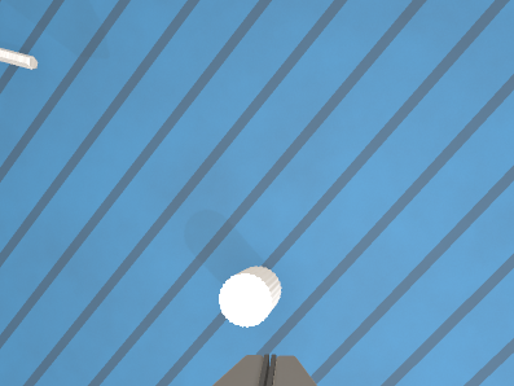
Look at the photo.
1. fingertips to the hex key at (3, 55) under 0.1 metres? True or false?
False.
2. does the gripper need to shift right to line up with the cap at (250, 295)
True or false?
False.
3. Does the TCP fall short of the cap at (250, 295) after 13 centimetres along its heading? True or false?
False.
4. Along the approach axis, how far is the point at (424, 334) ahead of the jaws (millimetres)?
96 millimetres or so.
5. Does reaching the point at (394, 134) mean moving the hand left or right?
Looks like right.
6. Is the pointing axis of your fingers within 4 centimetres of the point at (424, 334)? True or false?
False.
